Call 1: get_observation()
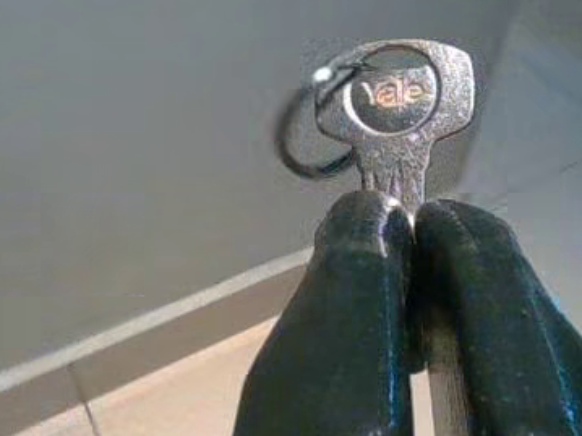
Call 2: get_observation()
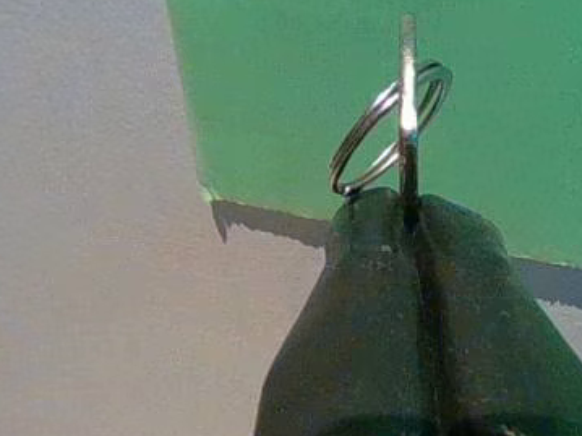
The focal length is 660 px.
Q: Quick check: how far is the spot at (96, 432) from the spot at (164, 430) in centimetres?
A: 5 cm
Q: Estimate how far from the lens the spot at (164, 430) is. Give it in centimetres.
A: 35 cm
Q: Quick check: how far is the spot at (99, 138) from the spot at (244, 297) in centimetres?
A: 8 cm
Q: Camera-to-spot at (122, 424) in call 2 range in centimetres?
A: 36 cm
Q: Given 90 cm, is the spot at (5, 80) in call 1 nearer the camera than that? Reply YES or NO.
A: YES
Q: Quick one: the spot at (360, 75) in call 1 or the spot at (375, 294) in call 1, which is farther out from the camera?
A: the spot at (360, 75) in call 1
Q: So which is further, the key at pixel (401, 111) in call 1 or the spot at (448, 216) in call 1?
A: the key at pixel (401, 111) in call 1
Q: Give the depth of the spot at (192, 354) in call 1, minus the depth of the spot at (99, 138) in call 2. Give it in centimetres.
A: 67 cm
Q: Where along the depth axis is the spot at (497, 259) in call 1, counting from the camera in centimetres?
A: 7 cm
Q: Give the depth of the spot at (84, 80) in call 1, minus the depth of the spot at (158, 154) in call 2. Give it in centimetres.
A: 34 cm
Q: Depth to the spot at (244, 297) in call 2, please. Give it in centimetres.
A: 25 cm
